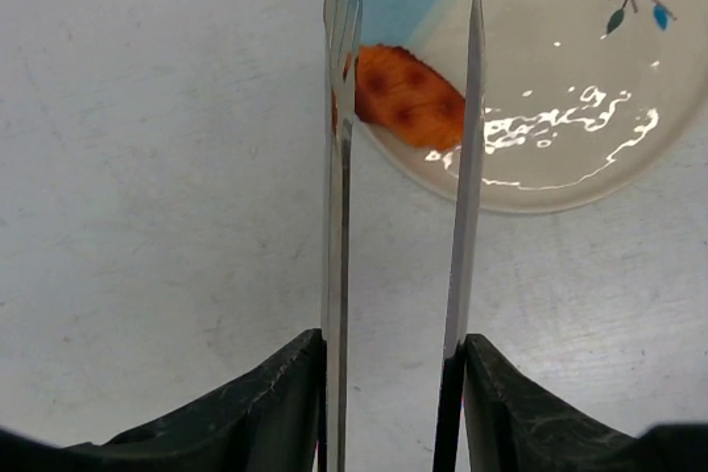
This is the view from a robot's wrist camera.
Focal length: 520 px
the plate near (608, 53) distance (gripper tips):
21.2 cm.
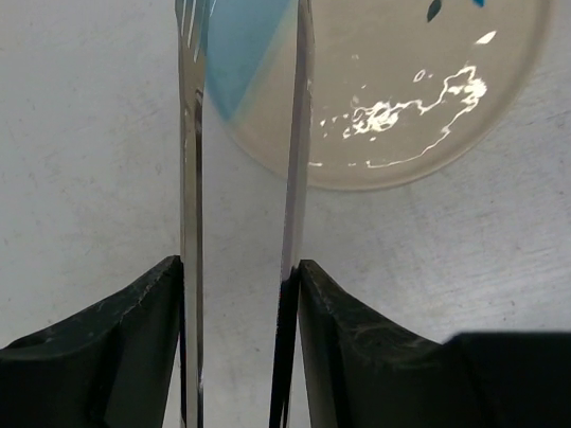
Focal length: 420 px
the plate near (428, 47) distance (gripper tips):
18.6 cm.
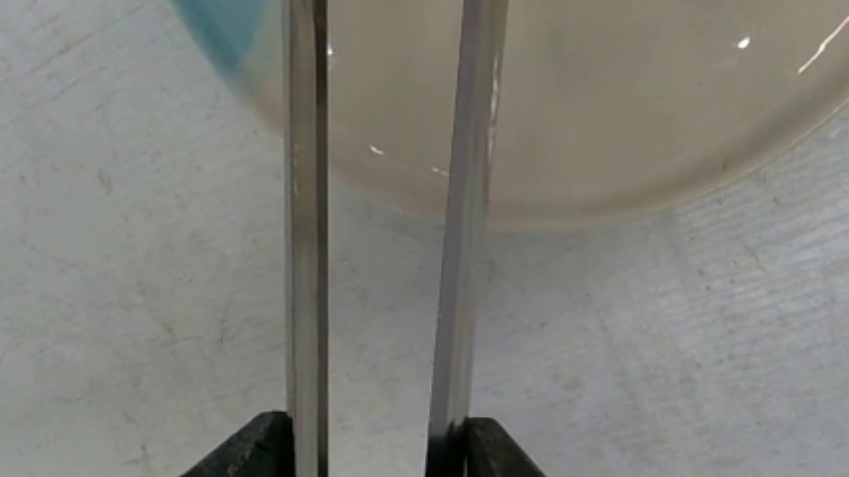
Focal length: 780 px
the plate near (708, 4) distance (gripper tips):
12.9 cm.
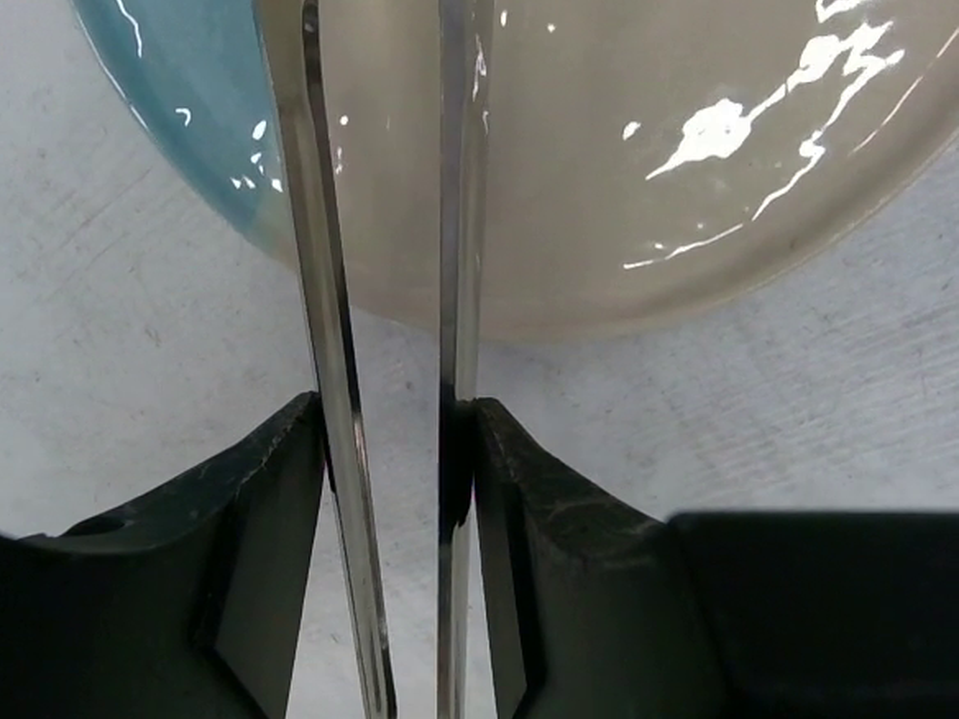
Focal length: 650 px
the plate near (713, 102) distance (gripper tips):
9.7 cm.
